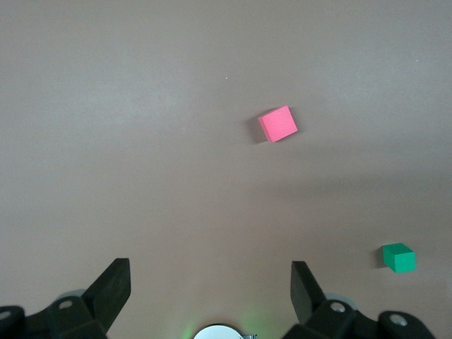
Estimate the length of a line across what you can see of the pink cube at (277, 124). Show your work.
Actual size ≈ 6.0 cm
Endpoints: (272, 111), (283, 137)
Apparent size = √((283 - 272)² + (137 - 111)²) = 28 px
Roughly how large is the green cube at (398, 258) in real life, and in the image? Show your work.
Actual size ≈ 7.0 cm
Endpoints: (397, 243), (400, 272)
Apparent size = √((400 - 397)² + (272 - 243)²) = 29 px
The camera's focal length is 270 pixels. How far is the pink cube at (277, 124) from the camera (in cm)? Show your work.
Depth = focal length · actual size / apparent size = 270 · 6.0 / 28 = 57.9 cm
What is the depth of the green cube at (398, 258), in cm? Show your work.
Depth = focal length · actual size / apparent size = 270 · 7.0 / 29 = 65.2 cm
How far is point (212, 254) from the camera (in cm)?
69.5
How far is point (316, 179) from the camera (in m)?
0.663
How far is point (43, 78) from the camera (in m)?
0.606
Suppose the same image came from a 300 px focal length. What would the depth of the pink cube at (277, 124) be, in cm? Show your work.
Depth = focal length · actual size / apparent size = 300 · 6.0 / 28 = 64.3 cm
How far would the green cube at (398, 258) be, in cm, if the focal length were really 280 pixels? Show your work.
Depth = focal length · actual size / apparent size = 280 · 7.0 / 29 = 67.6 cm
